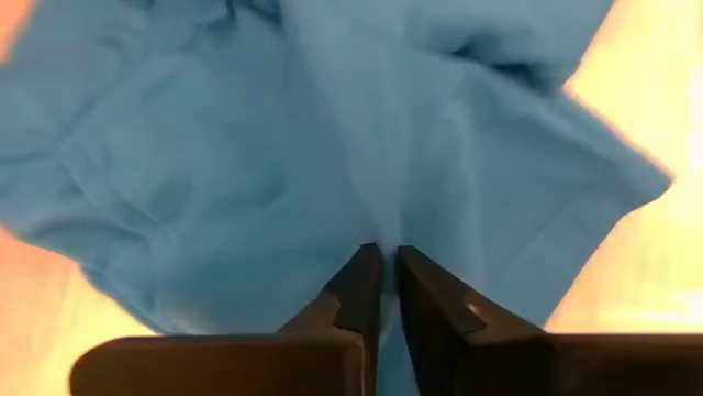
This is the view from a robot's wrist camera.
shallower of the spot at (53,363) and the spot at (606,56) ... The spot at (53,363)
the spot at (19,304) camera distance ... 146 mm
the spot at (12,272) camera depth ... 147 mm
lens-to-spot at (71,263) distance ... 149 mm
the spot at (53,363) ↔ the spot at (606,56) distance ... 284 mm
